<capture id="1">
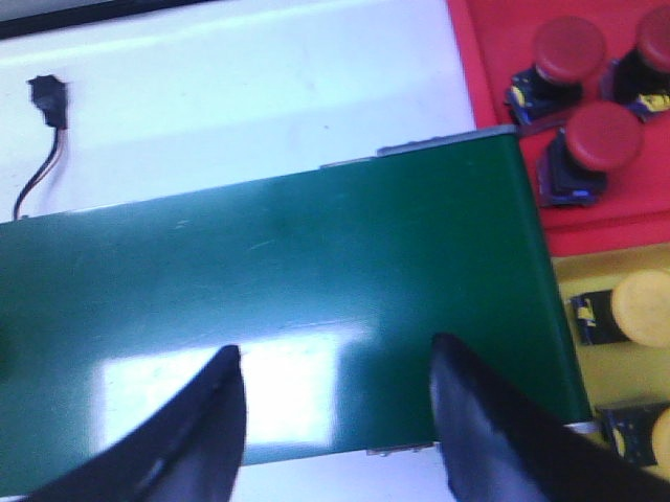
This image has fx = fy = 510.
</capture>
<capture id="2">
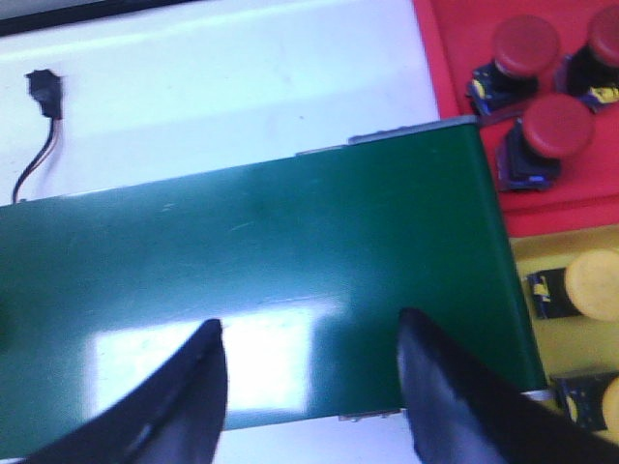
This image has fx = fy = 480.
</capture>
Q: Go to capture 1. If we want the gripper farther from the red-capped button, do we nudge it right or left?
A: left
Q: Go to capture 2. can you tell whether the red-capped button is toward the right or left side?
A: right
